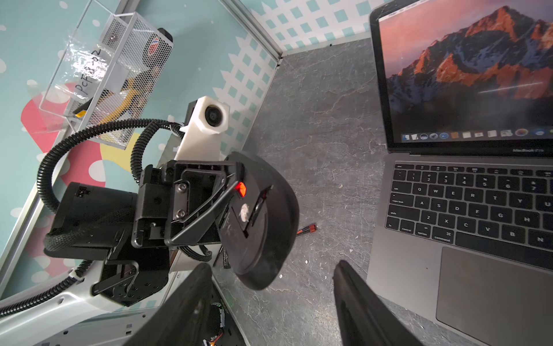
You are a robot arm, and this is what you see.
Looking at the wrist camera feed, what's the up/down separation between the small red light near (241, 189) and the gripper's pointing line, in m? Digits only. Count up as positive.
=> 0.020
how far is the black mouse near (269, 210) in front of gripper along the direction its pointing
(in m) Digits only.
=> 0.019
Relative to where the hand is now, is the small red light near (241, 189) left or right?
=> left
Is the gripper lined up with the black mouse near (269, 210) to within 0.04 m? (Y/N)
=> Y.
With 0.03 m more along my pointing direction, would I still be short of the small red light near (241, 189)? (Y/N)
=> Y.
